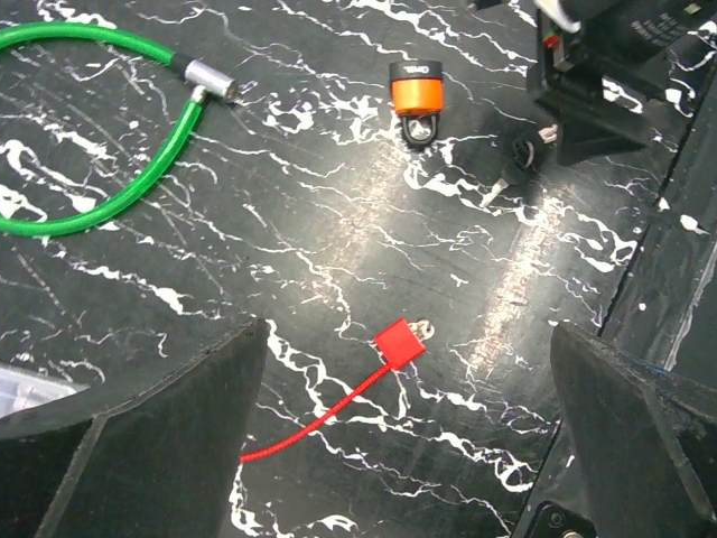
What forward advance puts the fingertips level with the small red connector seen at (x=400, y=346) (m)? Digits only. 0.124
